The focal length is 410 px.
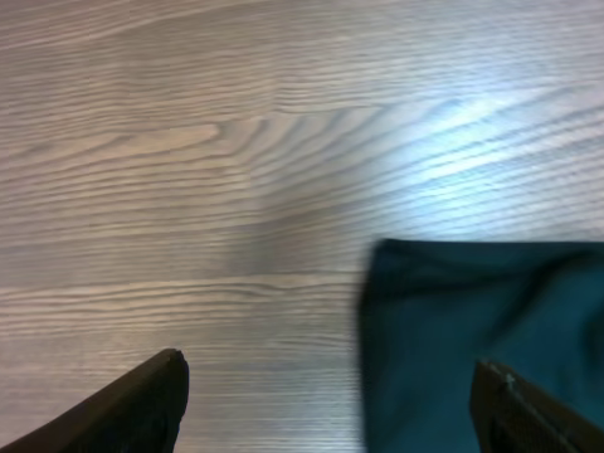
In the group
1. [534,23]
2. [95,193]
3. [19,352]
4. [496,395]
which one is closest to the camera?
[496,395]

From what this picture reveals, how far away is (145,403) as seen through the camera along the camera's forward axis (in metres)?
0.079

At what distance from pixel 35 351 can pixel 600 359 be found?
17.97 inches

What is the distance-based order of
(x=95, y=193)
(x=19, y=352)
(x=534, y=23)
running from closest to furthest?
(x=534, y=23)
(x=95, y=193)
(x=19, y=352)

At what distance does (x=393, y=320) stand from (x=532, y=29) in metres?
0.238

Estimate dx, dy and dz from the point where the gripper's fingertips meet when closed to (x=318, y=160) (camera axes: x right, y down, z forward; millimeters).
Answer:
(7, -85, 221)

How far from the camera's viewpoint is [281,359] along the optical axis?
0.331 m

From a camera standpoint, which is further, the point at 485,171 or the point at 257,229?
the point at 257,229

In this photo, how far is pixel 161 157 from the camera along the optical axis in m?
0.339

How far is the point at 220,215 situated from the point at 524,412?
0.286 meters

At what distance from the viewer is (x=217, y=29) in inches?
12.75

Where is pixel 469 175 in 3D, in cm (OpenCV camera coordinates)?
(12.5, -3.8, 29.6)

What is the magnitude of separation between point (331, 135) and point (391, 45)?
8.0cm

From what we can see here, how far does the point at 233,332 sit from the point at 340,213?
13.1cm

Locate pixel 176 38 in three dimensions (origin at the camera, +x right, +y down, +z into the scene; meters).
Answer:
(-0.098, -0.149, 0.330)

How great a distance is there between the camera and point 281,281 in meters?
0.327

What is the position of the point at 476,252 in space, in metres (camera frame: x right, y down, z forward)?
(0.131, 0.019, 0.298)

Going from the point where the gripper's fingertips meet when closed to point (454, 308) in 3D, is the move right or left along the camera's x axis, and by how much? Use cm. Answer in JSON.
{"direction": "right", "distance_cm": 11.0}

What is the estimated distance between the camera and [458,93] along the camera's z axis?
0.964ft

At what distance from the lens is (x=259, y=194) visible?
326 mm

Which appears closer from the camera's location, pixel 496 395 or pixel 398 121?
pixel 496 395

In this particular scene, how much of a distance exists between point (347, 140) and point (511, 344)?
0.195m

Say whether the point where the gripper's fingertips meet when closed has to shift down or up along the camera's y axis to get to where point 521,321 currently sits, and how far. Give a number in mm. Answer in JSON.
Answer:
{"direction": "down", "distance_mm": 36}

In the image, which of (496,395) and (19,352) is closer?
(496,395)

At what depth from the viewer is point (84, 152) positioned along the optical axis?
35.0 centimetres

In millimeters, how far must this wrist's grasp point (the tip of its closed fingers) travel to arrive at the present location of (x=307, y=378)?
249

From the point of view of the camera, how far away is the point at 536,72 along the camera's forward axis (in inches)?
11.15
